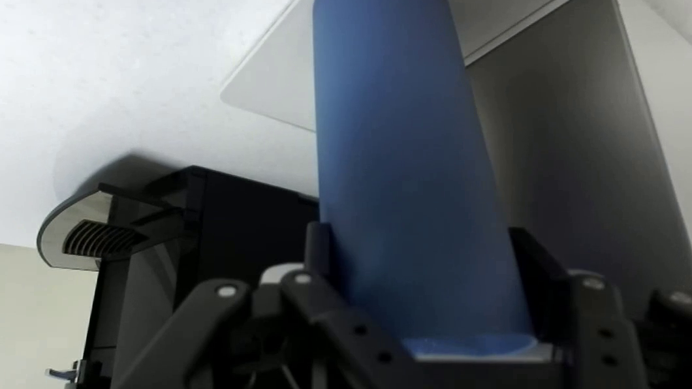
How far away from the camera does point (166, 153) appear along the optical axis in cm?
38.8

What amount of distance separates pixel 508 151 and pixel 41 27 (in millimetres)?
250

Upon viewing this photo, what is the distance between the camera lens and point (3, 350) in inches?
34.54

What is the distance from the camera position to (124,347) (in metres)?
0.381

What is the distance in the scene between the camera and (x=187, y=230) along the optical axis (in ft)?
1.294

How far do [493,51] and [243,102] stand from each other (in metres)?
0.141

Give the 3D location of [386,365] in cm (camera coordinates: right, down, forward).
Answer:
(0.7, 3.0, 8.5)

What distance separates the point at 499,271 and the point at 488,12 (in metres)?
0.139

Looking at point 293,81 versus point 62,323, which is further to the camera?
point 62,323

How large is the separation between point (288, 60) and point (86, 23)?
0.359 ft

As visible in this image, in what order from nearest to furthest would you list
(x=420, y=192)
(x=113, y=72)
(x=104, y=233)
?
(x=420, y=192) → (x=113, y=72) → (x=104, y=233)

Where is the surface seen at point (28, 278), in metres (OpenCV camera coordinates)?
(-0.626, 0.166, 0.925)

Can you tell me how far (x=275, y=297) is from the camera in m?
0.121

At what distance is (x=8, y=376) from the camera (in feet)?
2.869

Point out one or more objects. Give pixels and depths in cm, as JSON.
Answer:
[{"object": "base plate", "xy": [280, 92], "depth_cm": 27.5}, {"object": "black appliance", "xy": [237, 222], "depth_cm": 41.7}, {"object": "cup", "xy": [397, 111], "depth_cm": 15.9}]

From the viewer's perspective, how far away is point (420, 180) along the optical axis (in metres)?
0.146

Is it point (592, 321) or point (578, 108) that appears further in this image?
point (578, 108)

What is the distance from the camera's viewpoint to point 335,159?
0.543 feet
